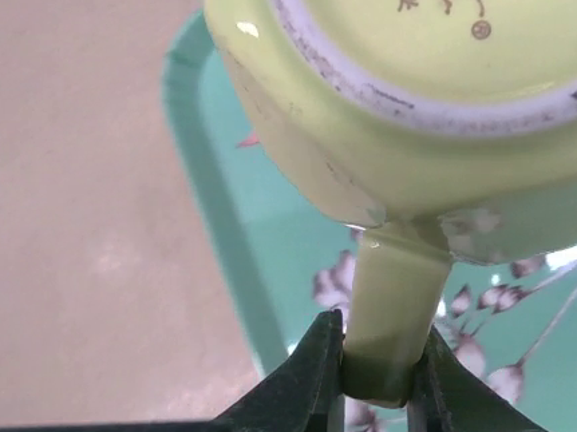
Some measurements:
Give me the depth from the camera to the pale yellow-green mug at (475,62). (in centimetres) That's 6.9cm.
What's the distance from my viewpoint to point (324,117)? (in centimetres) Close to 7.7cm.
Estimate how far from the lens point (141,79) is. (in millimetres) About 330mm from the camera.
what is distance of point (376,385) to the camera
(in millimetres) The camera is 112mm from point (376,385).
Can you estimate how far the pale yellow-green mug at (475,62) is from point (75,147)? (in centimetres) That's roughly 30.6cm.
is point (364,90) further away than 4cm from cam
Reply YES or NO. YES
